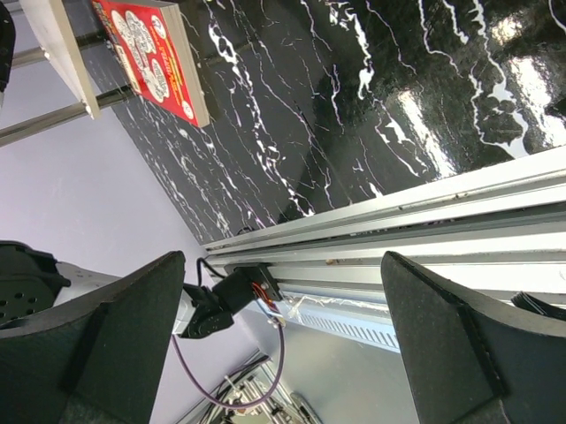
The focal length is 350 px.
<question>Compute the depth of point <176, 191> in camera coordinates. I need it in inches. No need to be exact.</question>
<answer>28 in</answer>
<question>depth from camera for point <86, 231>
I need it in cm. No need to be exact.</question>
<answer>79 cm</answer>
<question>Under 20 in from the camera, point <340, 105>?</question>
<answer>yes</answer>
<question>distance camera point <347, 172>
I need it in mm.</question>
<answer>279 mm</answer>
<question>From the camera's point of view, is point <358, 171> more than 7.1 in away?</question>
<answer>yes</answer>
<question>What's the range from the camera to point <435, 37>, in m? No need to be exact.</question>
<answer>0.17 m</answer>
